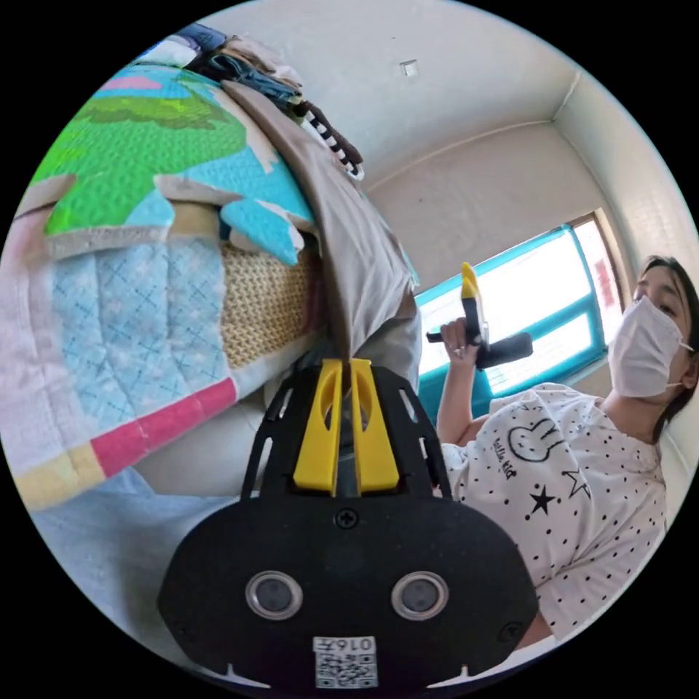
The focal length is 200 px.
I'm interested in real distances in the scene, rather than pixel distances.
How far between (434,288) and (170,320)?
2.026m

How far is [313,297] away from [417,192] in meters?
2.010

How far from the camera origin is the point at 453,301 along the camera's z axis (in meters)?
1.916

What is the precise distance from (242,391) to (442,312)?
220.3cm

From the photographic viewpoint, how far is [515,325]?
1.779 meters

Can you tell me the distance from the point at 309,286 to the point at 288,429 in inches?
4.90

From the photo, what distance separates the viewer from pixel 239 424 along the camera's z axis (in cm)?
65.0

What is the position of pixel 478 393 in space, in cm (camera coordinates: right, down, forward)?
(146.4, 41.8, 212.6)

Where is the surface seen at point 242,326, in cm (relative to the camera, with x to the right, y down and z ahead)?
(-6.7, -1.9, 11.4)

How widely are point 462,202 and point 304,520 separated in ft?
7.105

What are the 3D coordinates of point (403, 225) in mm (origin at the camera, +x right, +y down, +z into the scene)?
(452, -1195, 1602)

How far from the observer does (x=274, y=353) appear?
0.143 meters

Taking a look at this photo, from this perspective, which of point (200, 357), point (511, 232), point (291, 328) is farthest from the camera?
point (511, 232)

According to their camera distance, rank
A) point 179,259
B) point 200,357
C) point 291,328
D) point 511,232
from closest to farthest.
1. point 179,259
2. point 200,357
3. point 291,328
4. point 511,232

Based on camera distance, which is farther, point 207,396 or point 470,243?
point 470,243

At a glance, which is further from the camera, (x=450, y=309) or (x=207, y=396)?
(x=450, y=309)

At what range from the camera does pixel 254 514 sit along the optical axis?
0.146ft

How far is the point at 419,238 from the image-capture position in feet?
5.288

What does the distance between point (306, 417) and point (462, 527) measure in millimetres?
69

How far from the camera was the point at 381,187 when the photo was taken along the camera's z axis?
4.935 ft

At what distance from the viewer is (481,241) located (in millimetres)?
1448

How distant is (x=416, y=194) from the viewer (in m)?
1.449

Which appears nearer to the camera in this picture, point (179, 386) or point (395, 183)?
point (179, 386)
